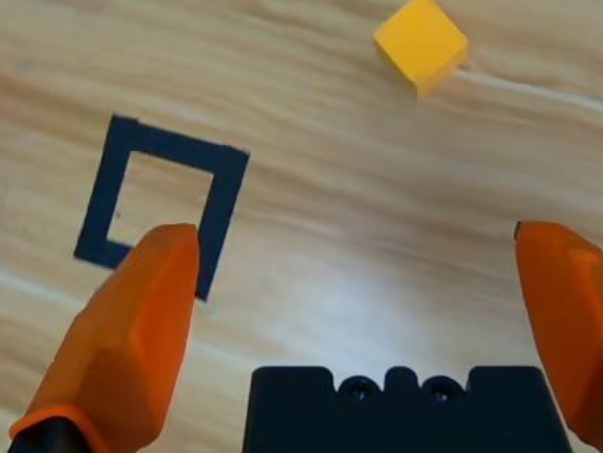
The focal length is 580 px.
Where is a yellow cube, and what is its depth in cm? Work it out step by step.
Location: (420, 43)
Opposite edges: (395, 67), (448, 20)
Size in the image = √((448 − 395)² + (67 − 20)²) = 71 px
True size ≈ 4.0 cm
Depth = focal length × true size / size in the image = 580 × 4.0 / 71 = 32.7 cm
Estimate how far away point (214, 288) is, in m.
0.382
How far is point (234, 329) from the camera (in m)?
0.379
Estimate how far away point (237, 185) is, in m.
0.380
